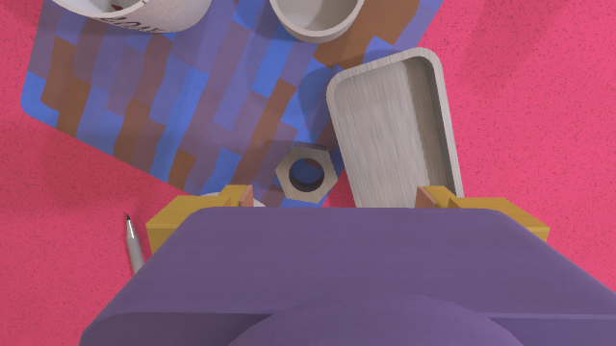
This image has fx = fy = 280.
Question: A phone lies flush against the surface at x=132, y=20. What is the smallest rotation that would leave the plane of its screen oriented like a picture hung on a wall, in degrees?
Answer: 1°

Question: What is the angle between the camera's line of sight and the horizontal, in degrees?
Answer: 74°

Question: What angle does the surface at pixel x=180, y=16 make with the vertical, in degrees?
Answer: 5°

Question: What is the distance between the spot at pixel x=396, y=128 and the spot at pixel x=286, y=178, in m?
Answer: 0.085 metres

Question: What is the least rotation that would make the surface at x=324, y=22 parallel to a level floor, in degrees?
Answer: 0°

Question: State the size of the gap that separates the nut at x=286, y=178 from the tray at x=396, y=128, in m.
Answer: 0.007 metres

